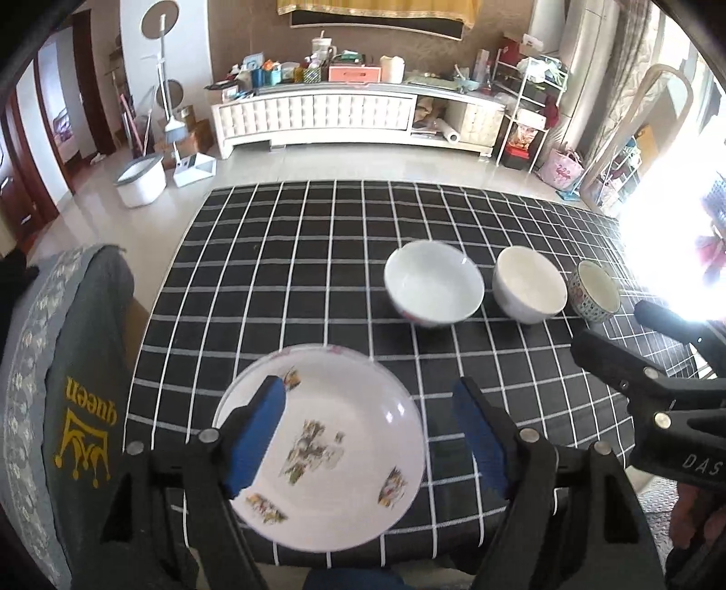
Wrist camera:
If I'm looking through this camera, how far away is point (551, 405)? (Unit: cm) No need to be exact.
28 cm
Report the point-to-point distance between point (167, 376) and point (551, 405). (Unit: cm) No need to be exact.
47 cm
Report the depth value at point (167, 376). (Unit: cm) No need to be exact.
26 cm
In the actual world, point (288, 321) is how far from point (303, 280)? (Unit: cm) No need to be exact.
6 cm
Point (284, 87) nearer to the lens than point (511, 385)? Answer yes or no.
no
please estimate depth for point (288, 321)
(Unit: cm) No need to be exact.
32 cm
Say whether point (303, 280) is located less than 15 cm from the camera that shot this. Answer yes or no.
no
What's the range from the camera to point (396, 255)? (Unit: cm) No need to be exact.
32 cm
